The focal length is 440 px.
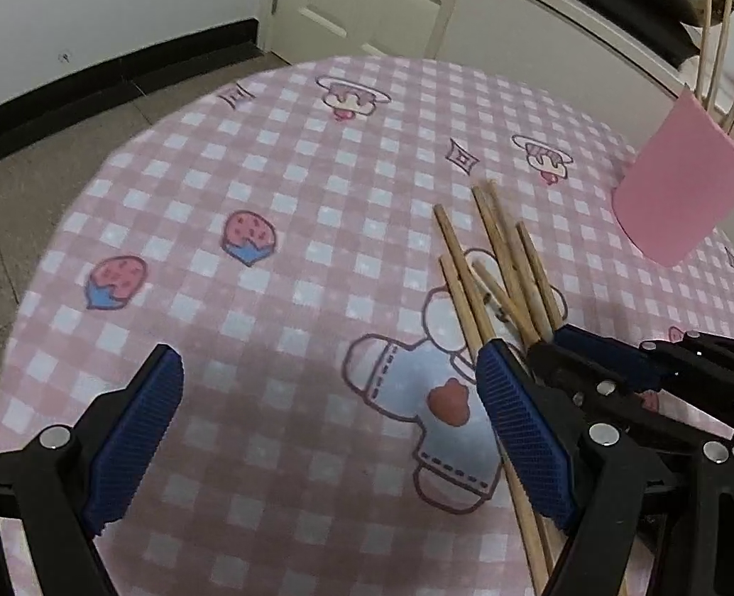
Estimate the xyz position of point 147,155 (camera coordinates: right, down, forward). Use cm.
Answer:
(-11.9, -7.5, 20.8)

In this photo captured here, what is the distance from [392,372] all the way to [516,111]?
10.22 inches

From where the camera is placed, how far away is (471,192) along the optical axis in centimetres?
25.5

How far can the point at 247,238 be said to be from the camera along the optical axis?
198mm

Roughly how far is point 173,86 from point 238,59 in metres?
0.30

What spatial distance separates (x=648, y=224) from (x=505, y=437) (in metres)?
0.24

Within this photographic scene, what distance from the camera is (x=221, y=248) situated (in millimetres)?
192

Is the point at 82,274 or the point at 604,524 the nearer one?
the point at 604,524

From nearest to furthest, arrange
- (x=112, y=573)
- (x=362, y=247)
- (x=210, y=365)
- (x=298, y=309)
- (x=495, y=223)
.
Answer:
(x=112, y=573), (x=210, y=365), (x=298, y=309), (x=362, y=247), (x=495, y=223)

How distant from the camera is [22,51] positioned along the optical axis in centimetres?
85.3

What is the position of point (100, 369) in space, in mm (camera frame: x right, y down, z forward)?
(-103, 32, 148)

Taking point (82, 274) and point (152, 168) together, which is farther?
point (152, 168)

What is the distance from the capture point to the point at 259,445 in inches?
6.01

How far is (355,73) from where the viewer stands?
298 mm

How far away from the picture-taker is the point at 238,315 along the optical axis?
6.99 inches

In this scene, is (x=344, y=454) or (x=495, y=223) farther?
(x=495, y=223)

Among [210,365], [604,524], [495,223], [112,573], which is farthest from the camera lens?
[495,223]

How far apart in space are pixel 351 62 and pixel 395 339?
0.23 m

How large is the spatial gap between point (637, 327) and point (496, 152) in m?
0.15

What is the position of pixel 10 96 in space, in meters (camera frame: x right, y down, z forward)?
(-1.123, -0.592, 0.931)

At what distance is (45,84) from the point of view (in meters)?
1.00

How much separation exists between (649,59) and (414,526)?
52.8cm

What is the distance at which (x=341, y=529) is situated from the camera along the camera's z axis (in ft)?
0.47
